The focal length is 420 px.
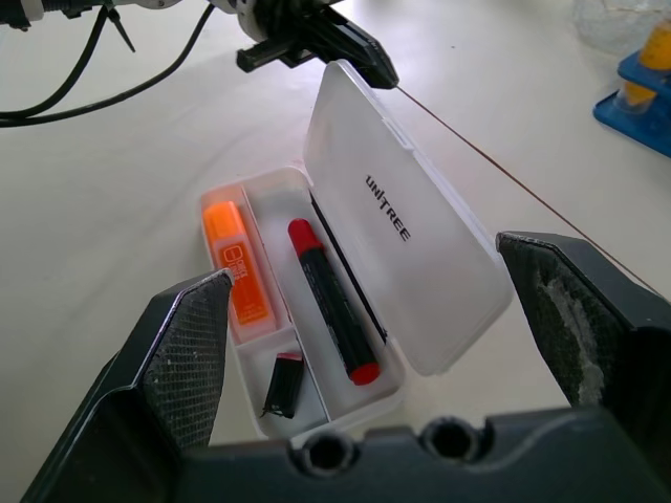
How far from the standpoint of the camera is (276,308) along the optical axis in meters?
0.266

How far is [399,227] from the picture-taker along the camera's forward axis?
0.229 meters

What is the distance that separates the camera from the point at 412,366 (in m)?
0.223

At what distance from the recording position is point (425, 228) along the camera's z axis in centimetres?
21.2

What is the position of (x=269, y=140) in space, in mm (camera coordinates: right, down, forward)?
(-53, -96, 362)

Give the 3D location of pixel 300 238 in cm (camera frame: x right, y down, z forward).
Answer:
(-2.0, -0.9, 28.4)

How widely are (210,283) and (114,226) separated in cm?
25.3

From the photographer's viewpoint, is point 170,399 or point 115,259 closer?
point 170,399

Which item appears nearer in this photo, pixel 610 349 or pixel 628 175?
pixel 610 349

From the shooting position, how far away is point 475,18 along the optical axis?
493 mm

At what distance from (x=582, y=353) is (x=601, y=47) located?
0.479 metres

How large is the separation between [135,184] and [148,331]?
0.973 ft

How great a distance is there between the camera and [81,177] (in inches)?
13.17

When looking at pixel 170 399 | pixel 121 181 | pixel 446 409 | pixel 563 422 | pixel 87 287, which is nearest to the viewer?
pixel 563 422

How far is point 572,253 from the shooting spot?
7.4 cm

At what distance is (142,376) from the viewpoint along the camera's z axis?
0.199 ft

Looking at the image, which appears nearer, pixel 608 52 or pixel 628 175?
pixel 628 175

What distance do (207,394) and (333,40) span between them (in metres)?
0.255

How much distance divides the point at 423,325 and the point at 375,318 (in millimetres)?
49

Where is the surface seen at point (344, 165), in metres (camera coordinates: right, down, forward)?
(0.009, -0.056, 0.272)

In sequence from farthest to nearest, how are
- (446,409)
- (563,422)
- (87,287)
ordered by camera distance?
(87,287) > (446,409) > (563,422)

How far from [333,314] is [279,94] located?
0.821 feet

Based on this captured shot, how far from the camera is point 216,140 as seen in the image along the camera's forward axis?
0.361 meters
